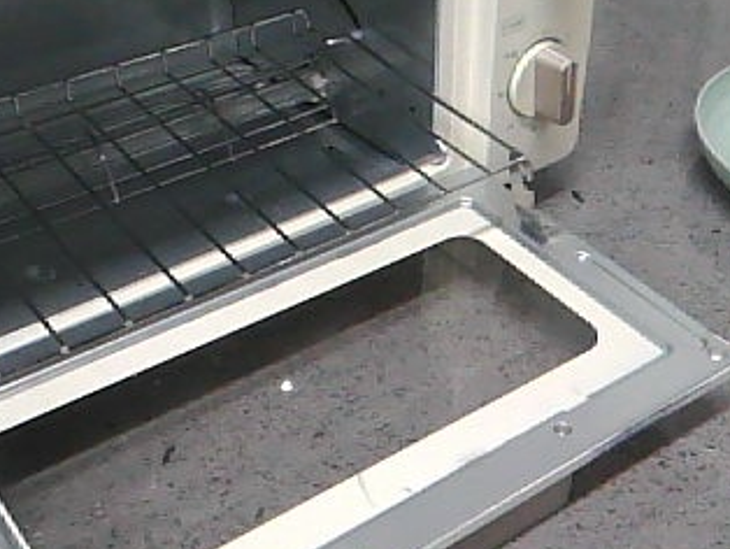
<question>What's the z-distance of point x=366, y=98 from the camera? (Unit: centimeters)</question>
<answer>Depth: 56.1 centimeters.</answer>
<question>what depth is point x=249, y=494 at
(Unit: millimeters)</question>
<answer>The depth is 419 millimeters.</answer>
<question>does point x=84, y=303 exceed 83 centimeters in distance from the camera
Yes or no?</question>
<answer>no</answer>
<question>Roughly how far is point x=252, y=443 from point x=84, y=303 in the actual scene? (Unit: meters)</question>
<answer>roughly 0.084 meters</answer>
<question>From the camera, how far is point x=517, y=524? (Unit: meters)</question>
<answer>Close to 0.393 meters.</answer>
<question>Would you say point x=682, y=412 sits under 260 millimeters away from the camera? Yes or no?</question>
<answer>no</answer>
